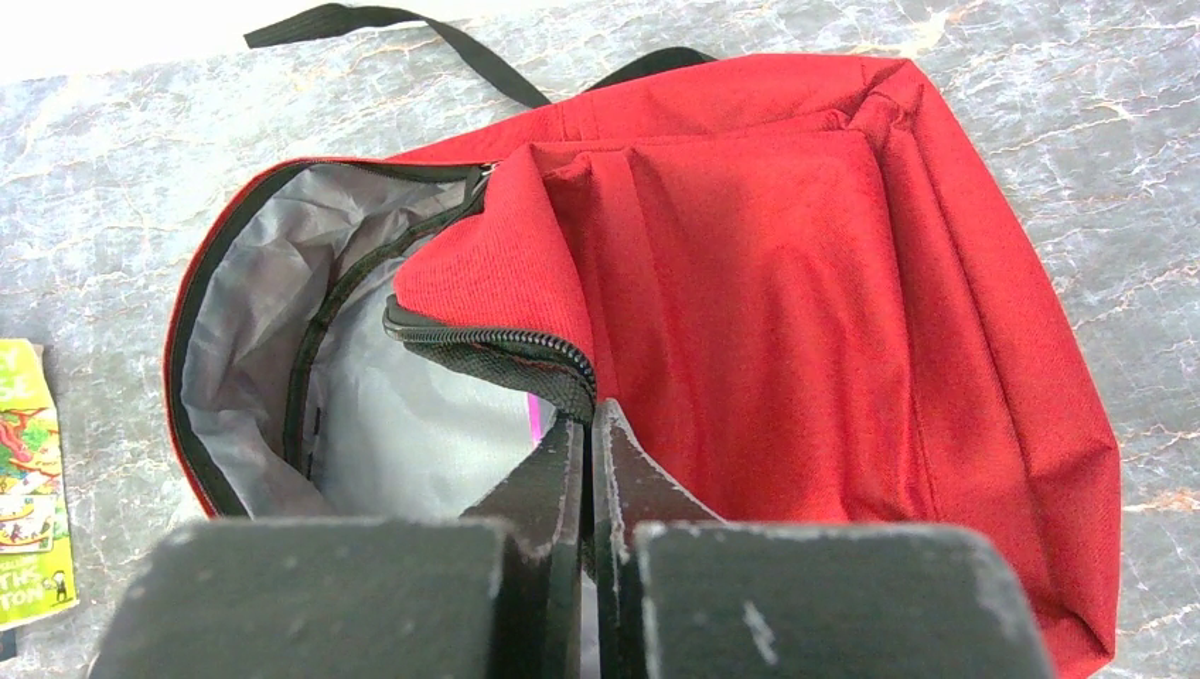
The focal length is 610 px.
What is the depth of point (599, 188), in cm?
32.1
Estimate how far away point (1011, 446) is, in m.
0.281
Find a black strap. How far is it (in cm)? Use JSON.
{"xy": [323, 27], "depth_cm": 45.7}
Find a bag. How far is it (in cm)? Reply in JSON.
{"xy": [713, 246], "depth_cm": 32.4}
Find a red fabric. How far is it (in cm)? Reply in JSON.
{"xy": [747, 227], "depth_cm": 32.2}
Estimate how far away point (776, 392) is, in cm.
30.9
